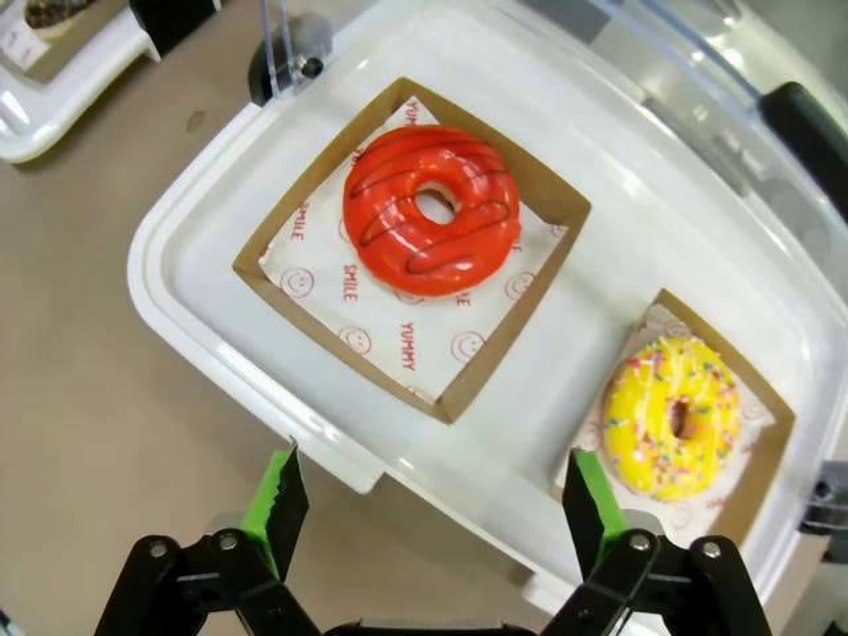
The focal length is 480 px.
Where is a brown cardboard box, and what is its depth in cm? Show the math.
Pixel: (558, 204)
Edges: (309, 166), (526, 321)
Span in the image = sqrt((526 - 309)^2 + (321 - 166)^2) = 267 px
True span: about 13.5 cm
Distance from the camera = focal length * true span / span in the image = 480 * 13.5 / 267 = 24.3 cm
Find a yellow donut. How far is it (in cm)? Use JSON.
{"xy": [672, 398], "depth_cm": 23.0}
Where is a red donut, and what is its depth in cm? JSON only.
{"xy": [422, 257], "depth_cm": 22.5}
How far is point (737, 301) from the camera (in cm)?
28.1
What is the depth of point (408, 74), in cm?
27.2
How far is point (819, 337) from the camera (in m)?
0.29
